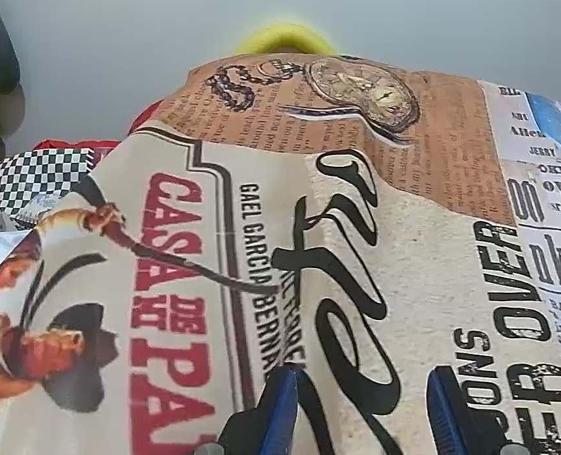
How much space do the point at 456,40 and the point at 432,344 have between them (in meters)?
1.164

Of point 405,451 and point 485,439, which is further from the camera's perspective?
point 405,451

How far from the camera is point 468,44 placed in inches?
41.90

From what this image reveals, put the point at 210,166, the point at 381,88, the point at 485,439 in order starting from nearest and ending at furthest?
the point at 485,439
the point at 210,166
the point at 381,88

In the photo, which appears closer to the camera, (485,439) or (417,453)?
(485,439)

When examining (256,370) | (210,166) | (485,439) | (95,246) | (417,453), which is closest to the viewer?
(485,439)

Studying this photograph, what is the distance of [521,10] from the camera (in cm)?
96.7

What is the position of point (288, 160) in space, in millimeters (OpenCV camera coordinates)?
(5, -51, 303)

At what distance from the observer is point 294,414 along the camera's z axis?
0.335ft

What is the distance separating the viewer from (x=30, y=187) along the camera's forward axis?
1.883 ft

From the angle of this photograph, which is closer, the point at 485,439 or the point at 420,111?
the point at 485,439

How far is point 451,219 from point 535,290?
0.087 metres

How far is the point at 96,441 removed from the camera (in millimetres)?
131

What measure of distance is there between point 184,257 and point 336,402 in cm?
11.7

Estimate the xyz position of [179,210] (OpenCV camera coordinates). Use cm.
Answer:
(-6.6, -1.2, 25.5)

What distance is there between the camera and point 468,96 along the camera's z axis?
0.440m

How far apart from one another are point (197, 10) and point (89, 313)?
1086 mm

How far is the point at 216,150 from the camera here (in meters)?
0.307

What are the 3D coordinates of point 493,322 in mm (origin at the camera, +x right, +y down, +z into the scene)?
(128, 57, 213)

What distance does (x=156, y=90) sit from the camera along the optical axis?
1165mm

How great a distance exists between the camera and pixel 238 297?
217 millimetres

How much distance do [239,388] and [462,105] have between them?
1.325 feet

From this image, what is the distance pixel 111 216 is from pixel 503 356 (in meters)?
0.241
